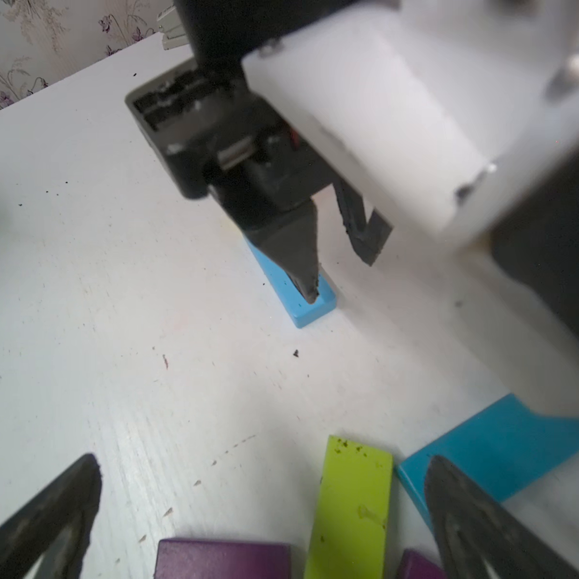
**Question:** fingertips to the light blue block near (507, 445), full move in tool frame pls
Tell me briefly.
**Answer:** Move 11.1 cm right, 3.5 cm down and 3.8 cm forward.

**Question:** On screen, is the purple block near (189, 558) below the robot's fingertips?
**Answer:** Yes.

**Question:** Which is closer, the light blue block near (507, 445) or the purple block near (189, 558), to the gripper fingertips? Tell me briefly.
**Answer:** It's the purple block.

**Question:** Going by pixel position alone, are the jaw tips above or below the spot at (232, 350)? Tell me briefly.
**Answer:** The jaw tips appear below the spot at (232, 350) in the photo.

